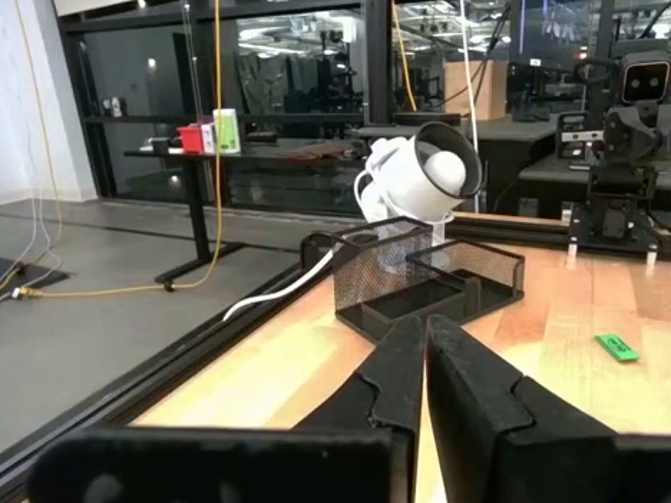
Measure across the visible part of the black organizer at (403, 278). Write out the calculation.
Real size ≈ 21.8 cm
Edge pixels: (335, 291), (510, 252)
Apparent size = √((510 − 335)² + (291 − 252)²) = 179 px
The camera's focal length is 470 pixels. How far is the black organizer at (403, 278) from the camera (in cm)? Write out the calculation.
Distance from the camera = focal length × real size ÷ apparent size = 470 × 21.8 ÷ 179 = 57.2 cm
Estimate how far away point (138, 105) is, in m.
4.07
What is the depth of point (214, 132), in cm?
234.9
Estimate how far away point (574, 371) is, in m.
0.42
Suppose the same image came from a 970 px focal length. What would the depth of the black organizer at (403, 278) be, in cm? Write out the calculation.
Distance from the camera = focal length × real size ÷ apparent size = 970 × 21.8 ÷ 179 = 118.1 cm
